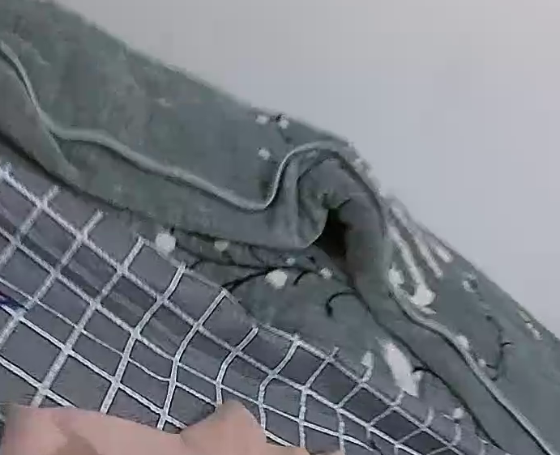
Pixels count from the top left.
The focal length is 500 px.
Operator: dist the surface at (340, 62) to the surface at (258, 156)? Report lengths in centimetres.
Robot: Looks like 36.8 centimetres.
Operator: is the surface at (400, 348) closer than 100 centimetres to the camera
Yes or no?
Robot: yes
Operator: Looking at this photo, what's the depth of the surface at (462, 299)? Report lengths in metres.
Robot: The camera is 0.634 metres from the surface at (462, 299).
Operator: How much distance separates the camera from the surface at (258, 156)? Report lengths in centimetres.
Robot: That's 52.3 centimetres.
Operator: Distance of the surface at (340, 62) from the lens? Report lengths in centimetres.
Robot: Roughly 80.4 centimetres from the viewpoint.
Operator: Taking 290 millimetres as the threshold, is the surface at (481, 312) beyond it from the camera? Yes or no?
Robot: yes
